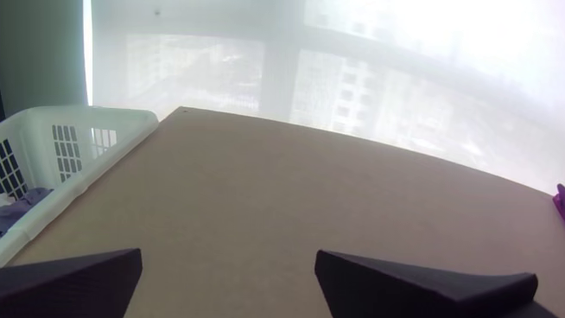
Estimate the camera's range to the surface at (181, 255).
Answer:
250 millimeters.
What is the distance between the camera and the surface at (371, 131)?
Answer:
776 millimeters.
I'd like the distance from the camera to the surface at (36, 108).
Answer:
509 millimeters.
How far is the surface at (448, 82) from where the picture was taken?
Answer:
694 millimeters.
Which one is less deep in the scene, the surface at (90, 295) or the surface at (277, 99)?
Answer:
The surface at (90, 295).
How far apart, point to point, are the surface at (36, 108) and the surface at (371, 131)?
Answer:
843 millimeters.
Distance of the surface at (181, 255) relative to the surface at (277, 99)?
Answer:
569 millimeters.
